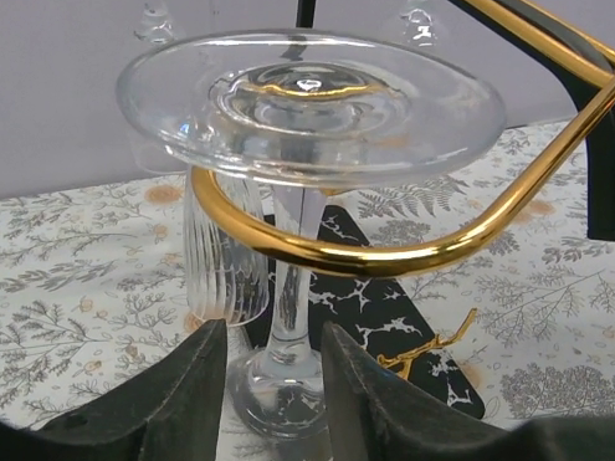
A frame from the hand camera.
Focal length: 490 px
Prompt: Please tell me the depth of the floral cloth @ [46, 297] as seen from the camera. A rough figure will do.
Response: 0.42 meters

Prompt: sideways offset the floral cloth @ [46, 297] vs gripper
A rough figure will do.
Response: 0.20 meters left

